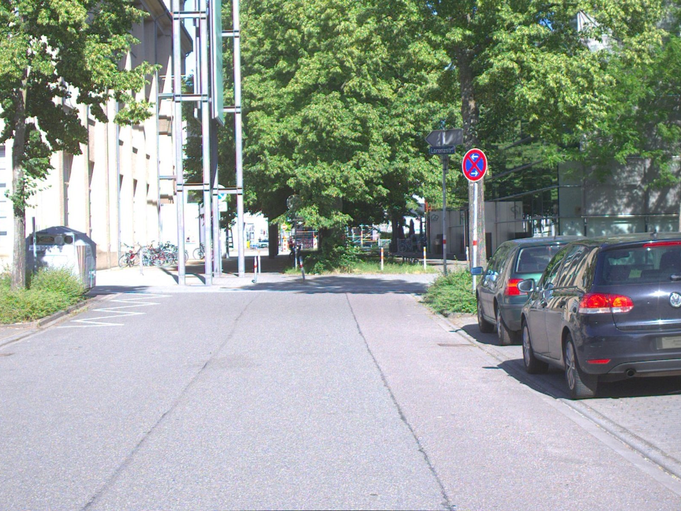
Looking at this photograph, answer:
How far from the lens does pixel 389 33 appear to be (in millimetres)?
27177

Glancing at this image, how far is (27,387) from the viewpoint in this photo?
15625 mm

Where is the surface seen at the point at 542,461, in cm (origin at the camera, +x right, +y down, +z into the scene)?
(137, 140, 995)

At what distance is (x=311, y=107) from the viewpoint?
50313 mm

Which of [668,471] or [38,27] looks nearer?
[668,471]

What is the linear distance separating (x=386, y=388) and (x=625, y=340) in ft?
9.64

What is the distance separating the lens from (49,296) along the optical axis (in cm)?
2738

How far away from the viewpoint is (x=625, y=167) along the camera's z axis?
2034 inches

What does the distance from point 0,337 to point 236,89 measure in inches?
1166

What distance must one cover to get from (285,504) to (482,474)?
5.59 ft

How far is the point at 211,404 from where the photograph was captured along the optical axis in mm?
13470

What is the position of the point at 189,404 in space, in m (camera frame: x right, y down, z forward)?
(-1.40, 1.37, 13.50)

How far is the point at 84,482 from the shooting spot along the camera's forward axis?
9122 mm

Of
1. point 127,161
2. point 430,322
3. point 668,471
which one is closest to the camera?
point 668,471

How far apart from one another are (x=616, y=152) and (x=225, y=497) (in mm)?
41993

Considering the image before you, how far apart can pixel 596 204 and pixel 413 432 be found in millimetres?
41643

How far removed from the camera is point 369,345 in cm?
2052

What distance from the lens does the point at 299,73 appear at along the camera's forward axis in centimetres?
5139

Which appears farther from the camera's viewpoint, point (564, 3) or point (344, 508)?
point (564, 3)

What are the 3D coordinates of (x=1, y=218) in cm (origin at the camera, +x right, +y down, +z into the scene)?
(-1220, -131, 5243)

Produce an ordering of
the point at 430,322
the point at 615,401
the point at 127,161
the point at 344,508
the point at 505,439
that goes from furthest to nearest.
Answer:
the point at 127,161 > the point at 430,322 > the point at 615,401 > the point at 505,439 > the point at 344,508

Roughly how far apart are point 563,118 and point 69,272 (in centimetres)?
1061
